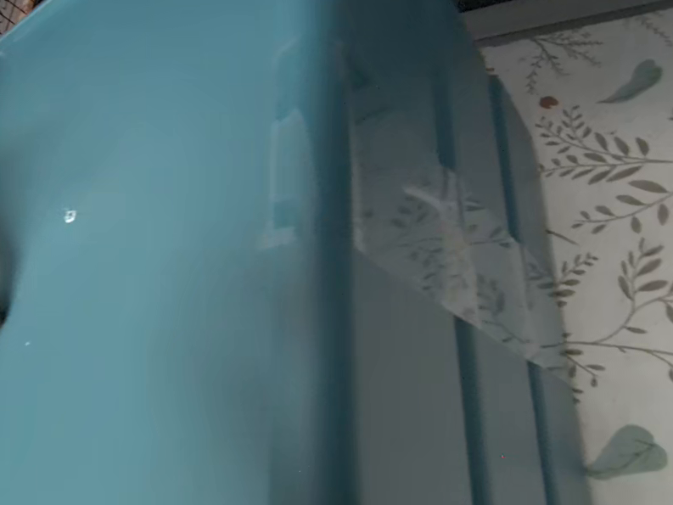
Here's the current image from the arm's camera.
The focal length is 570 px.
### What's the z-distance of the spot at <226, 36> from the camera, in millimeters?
162mm

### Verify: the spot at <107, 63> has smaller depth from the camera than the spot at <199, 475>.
no

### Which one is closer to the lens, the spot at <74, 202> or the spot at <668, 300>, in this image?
the spot at <74, 202>

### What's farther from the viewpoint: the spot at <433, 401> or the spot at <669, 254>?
the spot at <669, 254>

